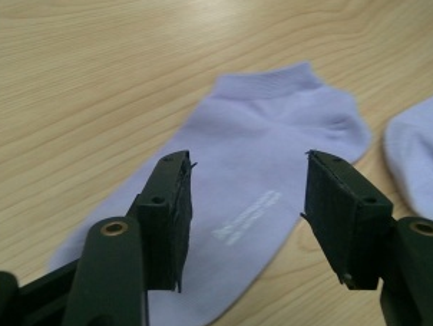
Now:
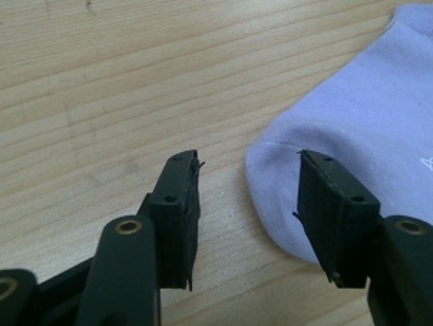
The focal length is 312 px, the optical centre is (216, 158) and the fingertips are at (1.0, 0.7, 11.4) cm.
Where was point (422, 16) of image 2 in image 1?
[234, 84]
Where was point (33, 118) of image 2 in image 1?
out of view
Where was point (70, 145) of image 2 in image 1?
out of view
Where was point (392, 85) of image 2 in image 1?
[207, 155]
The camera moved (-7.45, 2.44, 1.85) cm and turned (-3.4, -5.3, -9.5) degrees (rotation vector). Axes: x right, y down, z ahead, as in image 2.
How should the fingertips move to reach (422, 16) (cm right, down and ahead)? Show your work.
Match in image 1: (234, 84)
Lens distortion: small
Corrected for the turn = (234, 84) rotated by (3.4, 5.3, 9.5) degrees = (278, 70)
Disparity in x = 278 - 422 = -144 px
Pixels from centre = 278 - 216 = 62 px
Depth = (focal length · move right - pixels from centre · move ahead) / disparity = (312 · (-7.45) - 62 · 1.85) / (-144) = (-2324.4 - 114.7) / (-144) = -2439.1 / (-144) = 16.9 cm
Right of the camera ≈ 11.3 cm
Down from the camera ≈ -7.8 cm
From the fingertips = (right, down, depth) - fingertips = (11.3, -7.8, 16.9) - (1.0, 0.7, 11.4) = (10.3, -8.5, 5.5) cm
Between the fingers? no
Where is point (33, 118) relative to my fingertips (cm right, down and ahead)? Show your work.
Match in image 1: out of view, so can't triangulate
Depth by eye ≈ 13.9 cm
Right of the camera = (x - centre x) · depth / focal length = (33 - 216) · 13.9 / 312 = -8.2 cm
Down from the camera = (y - centre y) · depth / focal length = (118 - 158) · 13.9 / 312 = -1.8 cm
From the fingertips = (right, down, depth) - fingertips = (-8.2, -1.8, 13.9) - (1.0, 0.7, 11.4) = (-9.2, -2.5, 2.5) cm
Between the fingers? no
